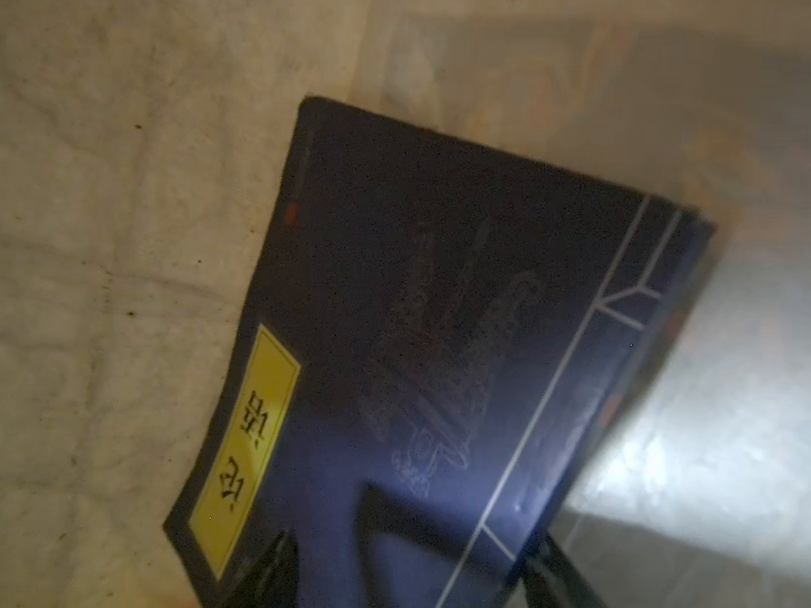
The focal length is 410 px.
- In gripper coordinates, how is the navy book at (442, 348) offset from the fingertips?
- Right by 0.3 inches, then up by 1.4 inches, then forward by 1.2 inches
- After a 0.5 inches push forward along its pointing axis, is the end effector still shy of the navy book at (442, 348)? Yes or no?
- Yes
